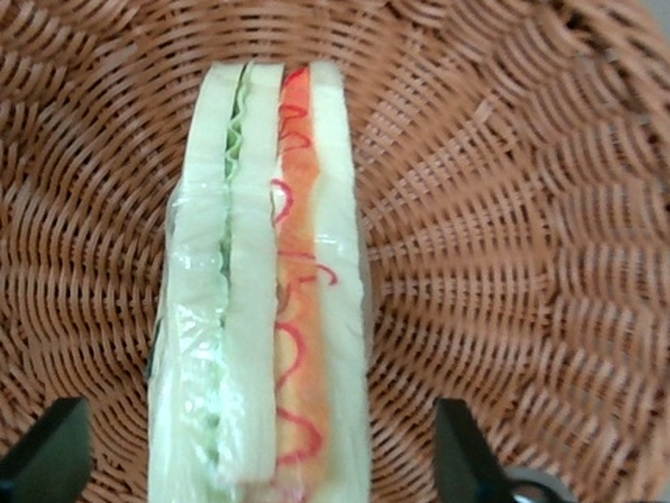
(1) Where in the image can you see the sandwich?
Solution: (261, 331)
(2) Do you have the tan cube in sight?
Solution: No.
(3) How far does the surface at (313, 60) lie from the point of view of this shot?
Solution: 8.6 inches.
